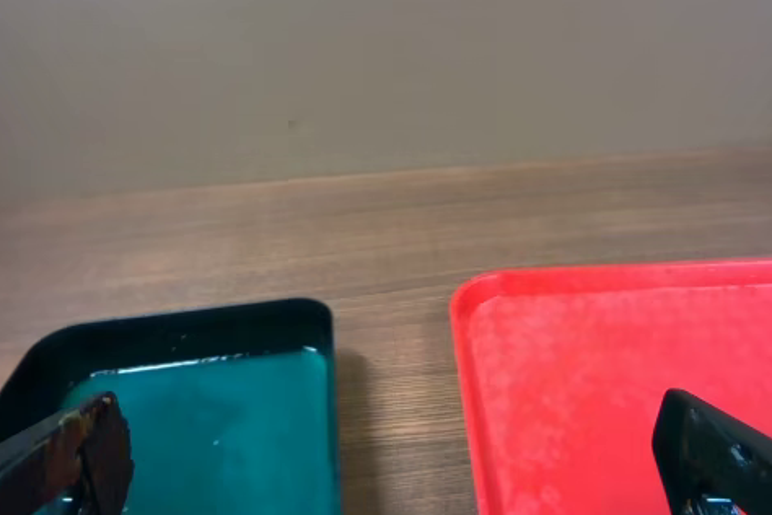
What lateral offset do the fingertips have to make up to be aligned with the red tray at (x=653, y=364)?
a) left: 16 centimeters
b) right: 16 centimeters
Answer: b
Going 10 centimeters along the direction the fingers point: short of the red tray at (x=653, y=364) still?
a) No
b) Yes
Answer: b
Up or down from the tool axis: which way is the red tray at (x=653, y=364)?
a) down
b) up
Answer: a
